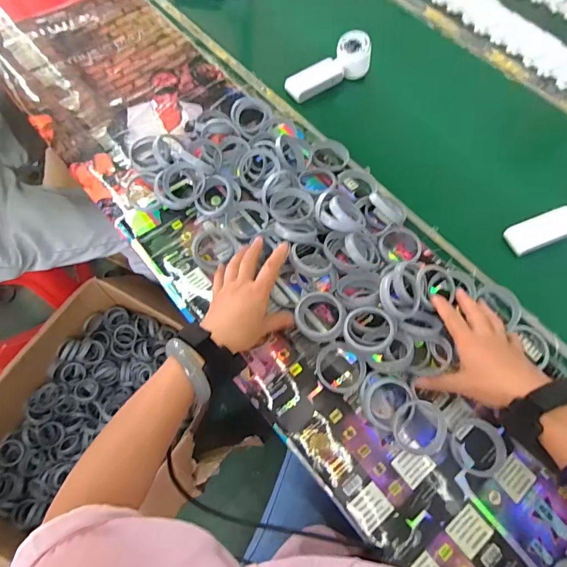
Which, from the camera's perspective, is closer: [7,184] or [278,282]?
[278,282]

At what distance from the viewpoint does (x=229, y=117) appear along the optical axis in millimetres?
637

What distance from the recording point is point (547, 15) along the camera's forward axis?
0.84 meters

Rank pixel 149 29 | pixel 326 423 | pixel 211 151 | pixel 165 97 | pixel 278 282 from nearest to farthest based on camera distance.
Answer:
pixel 326 423
pixel 278 282
pixel 211 151
pixel 165 97
pixel 149 29

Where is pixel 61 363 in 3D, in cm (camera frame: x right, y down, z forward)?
(-58.4, 21.2, 106.4)

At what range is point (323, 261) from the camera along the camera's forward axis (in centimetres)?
54.8

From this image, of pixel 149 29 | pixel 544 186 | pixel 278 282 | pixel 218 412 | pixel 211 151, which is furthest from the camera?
pixel 218 412

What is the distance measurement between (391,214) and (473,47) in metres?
0.51

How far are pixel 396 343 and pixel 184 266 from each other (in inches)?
11.50

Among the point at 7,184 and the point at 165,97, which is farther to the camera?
the point at 7,184

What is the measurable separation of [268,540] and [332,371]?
0.825ft

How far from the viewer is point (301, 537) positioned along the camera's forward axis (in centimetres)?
52.3

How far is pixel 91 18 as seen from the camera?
29.82 inches

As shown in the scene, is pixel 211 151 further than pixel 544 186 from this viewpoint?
No

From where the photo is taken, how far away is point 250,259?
50.7 centimetres

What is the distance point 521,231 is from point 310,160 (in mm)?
328

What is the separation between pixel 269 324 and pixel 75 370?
2.693 ft

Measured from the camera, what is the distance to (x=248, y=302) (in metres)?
0.45

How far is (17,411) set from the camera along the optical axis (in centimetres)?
99.6

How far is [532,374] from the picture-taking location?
1.304 feet

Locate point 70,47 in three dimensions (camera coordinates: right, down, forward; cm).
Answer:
(-38.1, -42.2, 72.1)

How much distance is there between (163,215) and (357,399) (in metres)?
0.37

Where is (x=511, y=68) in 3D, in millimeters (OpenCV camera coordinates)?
(439, -415, 778)
